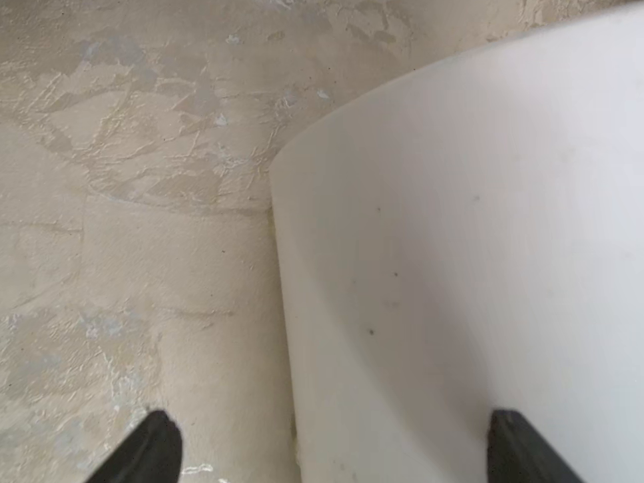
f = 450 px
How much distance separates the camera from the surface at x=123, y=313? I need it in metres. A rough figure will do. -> 0.26 metres
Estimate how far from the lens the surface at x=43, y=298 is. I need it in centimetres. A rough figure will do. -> 24 centimetres
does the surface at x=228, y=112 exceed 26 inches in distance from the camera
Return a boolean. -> False
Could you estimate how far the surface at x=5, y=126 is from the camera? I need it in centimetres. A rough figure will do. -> 24 centimetres
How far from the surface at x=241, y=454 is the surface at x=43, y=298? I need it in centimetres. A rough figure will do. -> 14 centimetres
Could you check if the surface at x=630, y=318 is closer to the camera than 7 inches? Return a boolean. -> True
